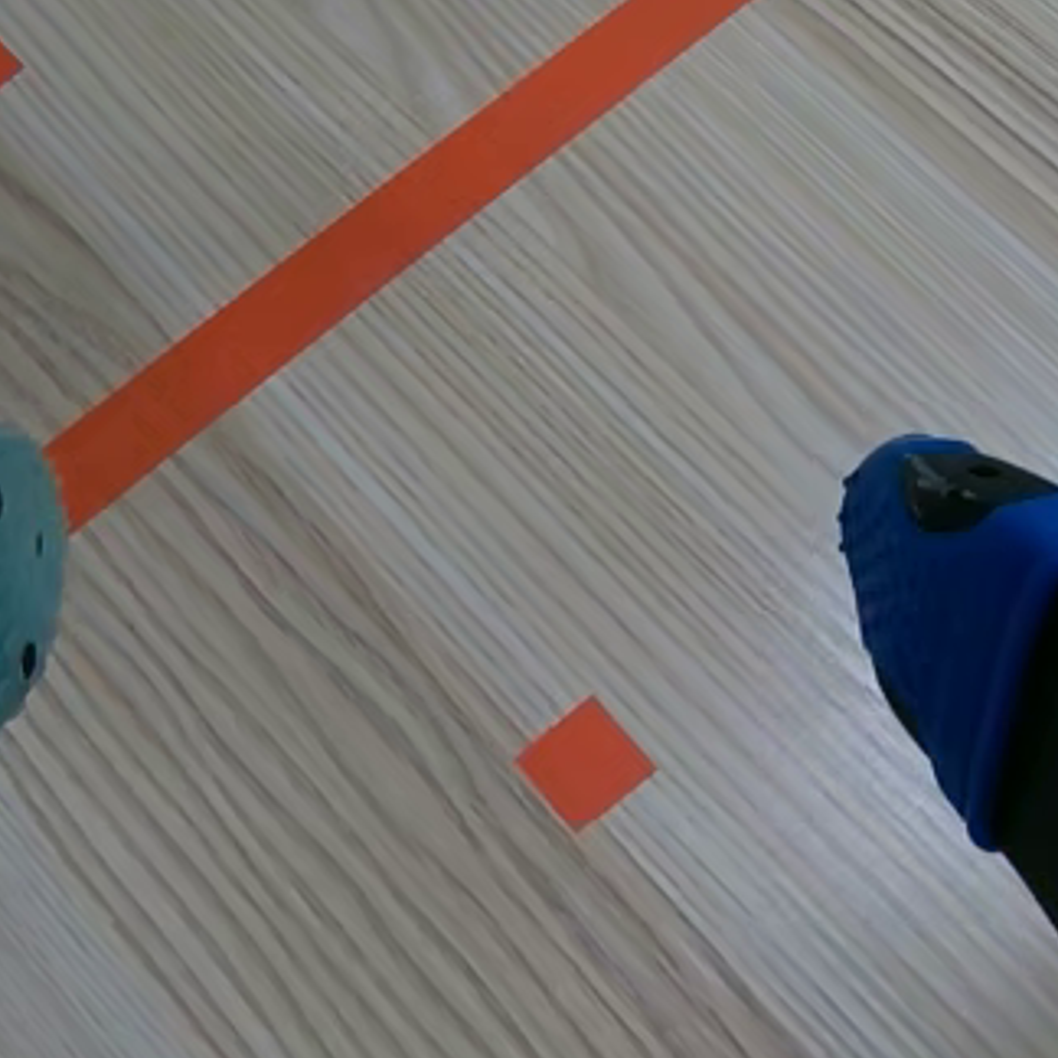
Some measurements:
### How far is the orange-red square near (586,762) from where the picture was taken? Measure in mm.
Somewhere near 249 millimetres.

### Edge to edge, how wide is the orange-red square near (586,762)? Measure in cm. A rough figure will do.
Around 2 centimetres, I'd say.

